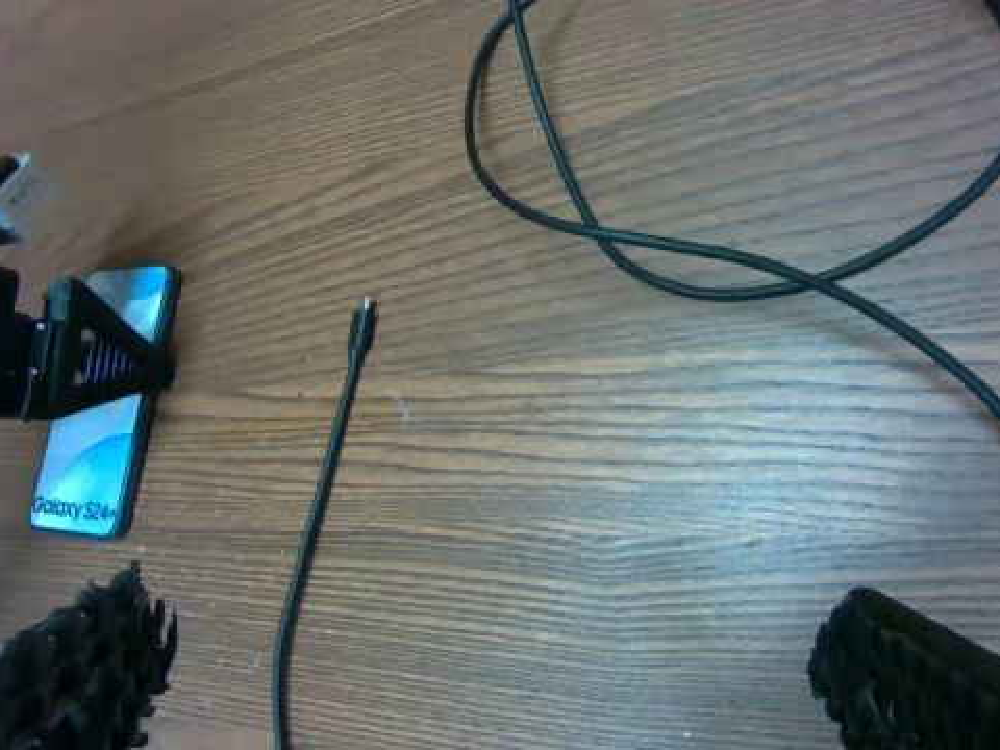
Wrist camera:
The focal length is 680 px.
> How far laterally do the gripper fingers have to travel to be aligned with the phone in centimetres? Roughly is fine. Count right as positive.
-23
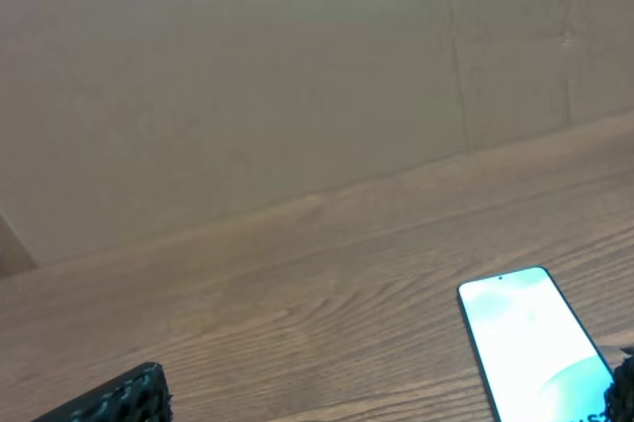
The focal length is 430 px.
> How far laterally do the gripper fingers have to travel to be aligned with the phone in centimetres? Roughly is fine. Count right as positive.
11
